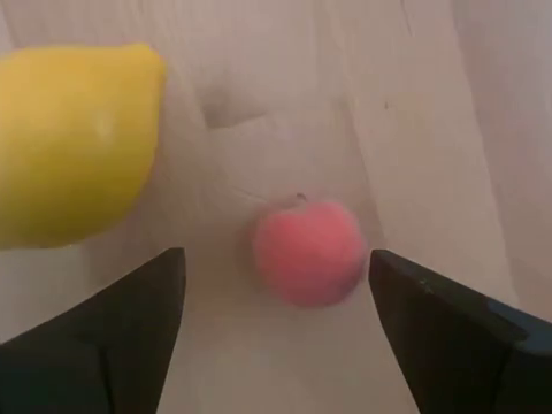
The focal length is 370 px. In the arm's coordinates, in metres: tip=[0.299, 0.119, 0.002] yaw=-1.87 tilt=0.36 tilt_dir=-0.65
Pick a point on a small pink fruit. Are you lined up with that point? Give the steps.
Small pink fruit: pixel (307, 253)
Where the gripper would land: (284, 266)
Gap right in the picture ≈ 0.007 m
Gap up in the picture ≈ 0.004 m
Picture right, in the arm's axes = (cos(yaw), sin(yaw)) = (cos(-1.87), sin(-1.87)) = (-0.295, -0.956)
Picture up, in the arm's axes = (-sin(yaw), cos(yaw)) = (0.956, -0.295)
Move = gap right * picture right + gap up * picture up = 0.007 * (-0.295, -0.956) + 0.004 * (0.956, -0.295) = (0.002, -0.008) m
New position = tip + move = (0.299, 0.119) + (0.002, -0.008) = (0.301, 0.111) m
Length of the move = sqrt(0.002^2 + (-0.008)^2) = 0.008 m
Lined up (within 0.02 m)? 0.008 < 0.02, so yes
